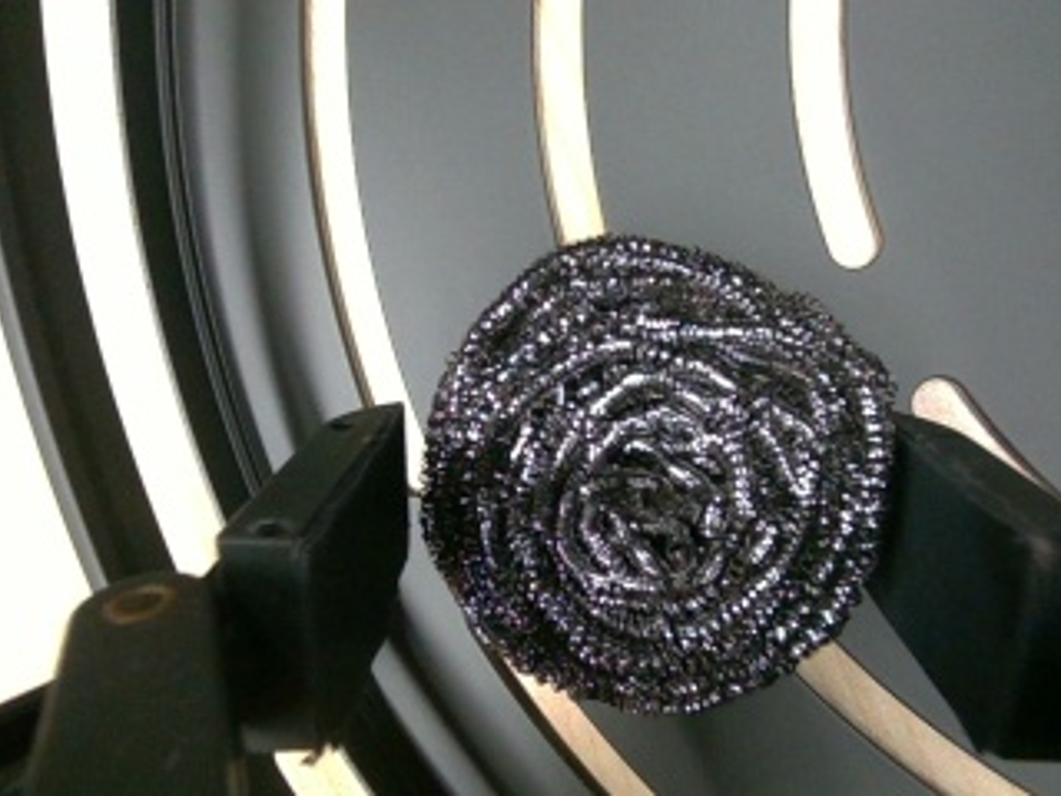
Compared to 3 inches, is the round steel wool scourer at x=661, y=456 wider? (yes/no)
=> no
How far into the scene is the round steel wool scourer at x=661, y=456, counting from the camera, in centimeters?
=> 6.9 centimeters
